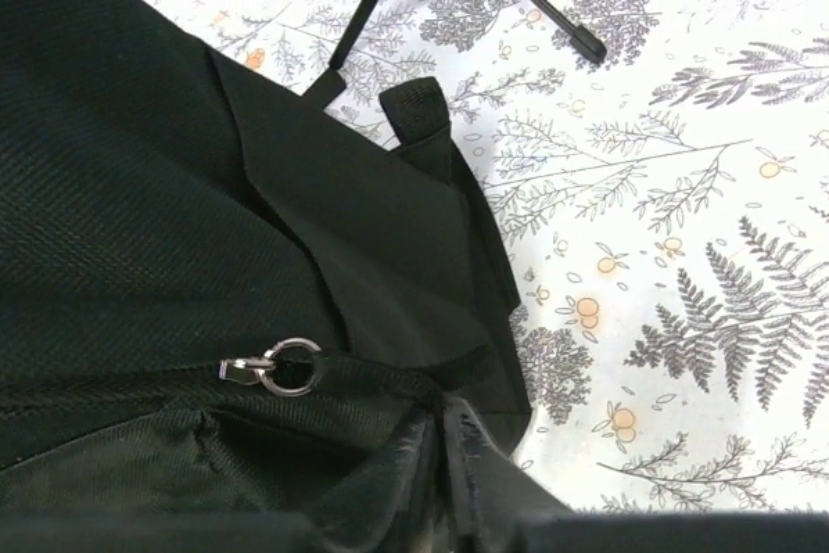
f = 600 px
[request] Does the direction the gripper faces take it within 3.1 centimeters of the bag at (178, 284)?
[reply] nope
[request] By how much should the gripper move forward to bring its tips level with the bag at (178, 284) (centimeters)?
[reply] approximately 1.2 centimeters
